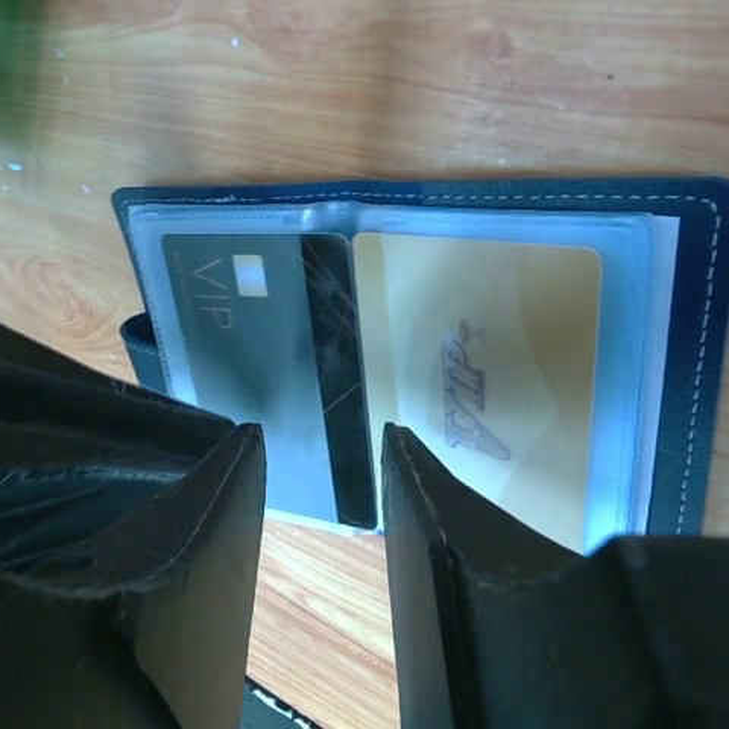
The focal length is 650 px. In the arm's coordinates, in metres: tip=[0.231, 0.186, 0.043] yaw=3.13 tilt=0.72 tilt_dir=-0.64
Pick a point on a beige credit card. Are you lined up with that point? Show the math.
Beige credit card: pixel (477, 307)
Going straight down, the gripper lands at: (351, 396)
Gap right in the picture ~ 0.030 m
Gap up in the picture ~ 0.031 m
Picture right, in the arm's axes = (cos(yaw), sin(yaw)) = (cos(3.13), sin(3.13)) = (-1.000, 0.012)
Picture up, in the arm's axes = (-sin(yaw), cos(yaw)) = (-0.012, -1.000)
Move = gap right * picture right + gap up * picture up = 0.030 * (-1.000, 0.012) + 0.031 * (-0.012, -1.000) = (-0.030, -0.031) m
New position = tip + move = (0.231, 0.186) + (-0.030, -0.031) = (0.201, 0.155) m
Distance to move = sqrt((-0.030)**2 + (-0.031)**2) = 0.043 m
Lined up (within 0.02 m)? 0.043 >= 0.02, so no
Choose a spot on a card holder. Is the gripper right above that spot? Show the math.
Card holder: pixel (656, 227)
Going straight down, the gripper lands at: (351, 396)
Gap right in the picture ~ 0.060 m
Gap up in the picture ~ 0.053 m
Picture right, in the arm's axes = (cos(yaw), sin(yaw)) = (cos(3.13), sin(3.13)) = (-1.000, 0.012)
Picture up, in the arm's axes = (-sin(yaw), cos(yaw)) = (-0.012, -1.000)
Move = gap right * picture right + gap up * picture up = 0.060 * (-1.000, 0.012) + 0.053 * (-0.012, -1.000) = (-0.061, -0.052) m
New position = tip + move = (0.231, 0.186) + (-0.061, -0.052) = (0.170, 0.134) m
Distance to move = sqrt((-0.061)**2 + (-0.052)**2) = 0.080 m
Lined up (within 0.02 m)? 0.080 >= 0.02, so no
